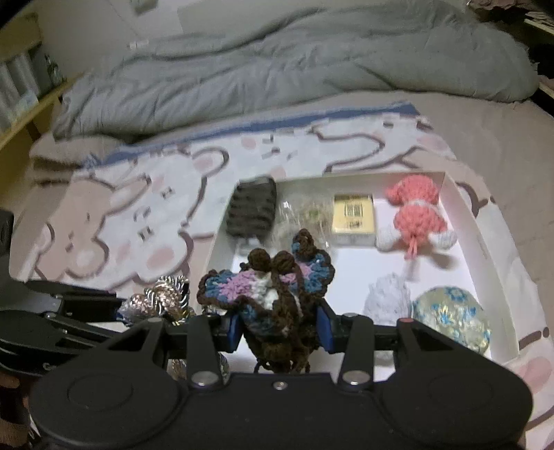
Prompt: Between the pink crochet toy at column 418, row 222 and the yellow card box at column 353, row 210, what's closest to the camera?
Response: the pink crochet toy

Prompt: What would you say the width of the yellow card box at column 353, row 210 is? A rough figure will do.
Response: 0.05 m

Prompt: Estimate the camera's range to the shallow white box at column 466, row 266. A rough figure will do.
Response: 0.26 m

